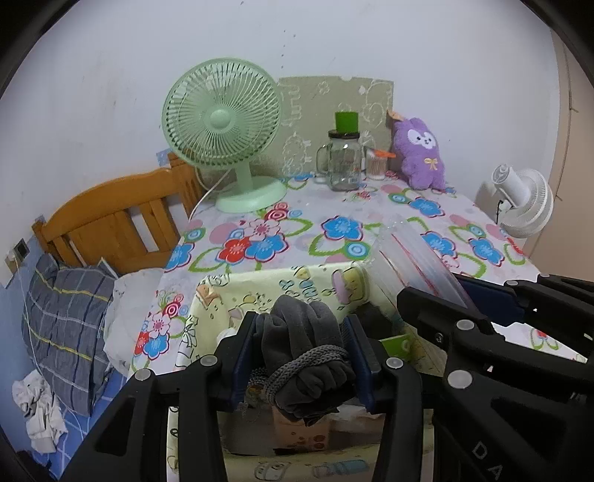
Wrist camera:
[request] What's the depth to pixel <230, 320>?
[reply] about 8.3 inches
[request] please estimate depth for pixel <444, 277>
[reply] about 3.8 inches
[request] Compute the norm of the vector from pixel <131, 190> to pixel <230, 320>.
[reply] about 23.8 inches
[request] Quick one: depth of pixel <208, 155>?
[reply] about 13.9 inches
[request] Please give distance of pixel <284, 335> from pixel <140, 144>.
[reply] about 27.1 inches
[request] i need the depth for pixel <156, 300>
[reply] about 11.8 inches
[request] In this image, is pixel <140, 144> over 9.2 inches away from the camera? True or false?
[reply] true
